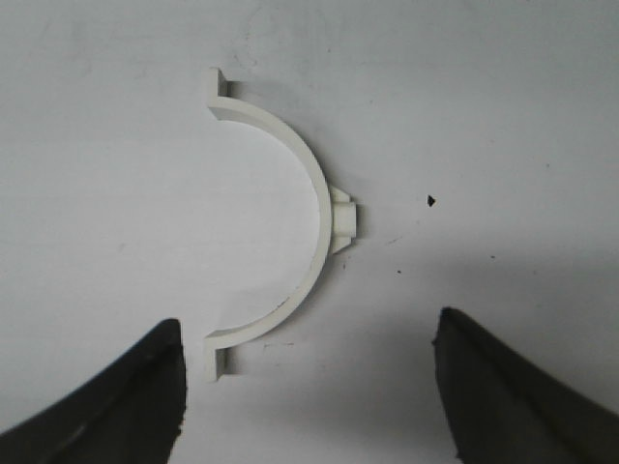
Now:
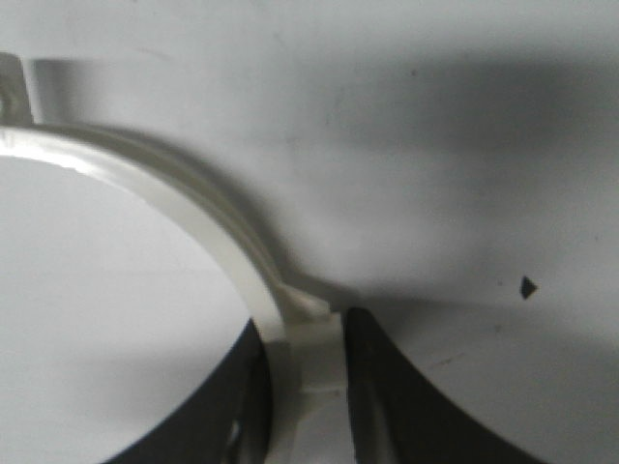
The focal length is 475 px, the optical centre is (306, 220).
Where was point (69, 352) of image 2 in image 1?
[195, 237]
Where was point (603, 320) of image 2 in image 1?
[471, 220]
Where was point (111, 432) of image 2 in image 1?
[213, 284]
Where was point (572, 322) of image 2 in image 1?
[455, 221]
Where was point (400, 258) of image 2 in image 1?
[367, 188]
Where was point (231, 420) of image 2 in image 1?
on the gripper
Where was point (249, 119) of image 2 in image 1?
[294, 121]
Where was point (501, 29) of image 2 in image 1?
[408, 84]
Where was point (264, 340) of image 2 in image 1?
on the gripper
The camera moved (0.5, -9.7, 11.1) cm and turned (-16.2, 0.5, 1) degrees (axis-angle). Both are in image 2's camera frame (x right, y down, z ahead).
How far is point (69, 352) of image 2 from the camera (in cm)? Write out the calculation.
Match in image 1: (195, 237)
Lens distortion: small
Without the rotation = (195, 237) rotated by (16.2, -0.5, -1) degrees = (186, 102)
Disparity in y = 102 - 352 = -250 px
Pixels from centre = 102 - 220 = -118 px
Depth = (focal length * move down - pixels from centre * move ahead) / disparity = (475 * (-9.7) - (-118) * 11.1) / (-250) = (-4607.5 - (-1309.8)) / (-250) = -3297.7 / (-250) = 13.2 cm
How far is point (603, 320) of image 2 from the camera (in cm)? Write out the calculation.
Match in image 1: (471, 220)
Lens distortion: small
Without the rotation = (471, 220) rotated by (16.2, -0.5, -1) degrees = (472, 79)
Disparity in y = 79 - 320 = -241 px
Pixels from centre = 79 - 220 = -141 px
Depth = (focal length * move down - pixels from centre * move ahead) / disparity = (475 * (-9.7) - (-141) * 11.1) / (-241) = (-4607.5 - (-1565.1)) / (-241) = -3042.4 / (-241) = 12.6 cm
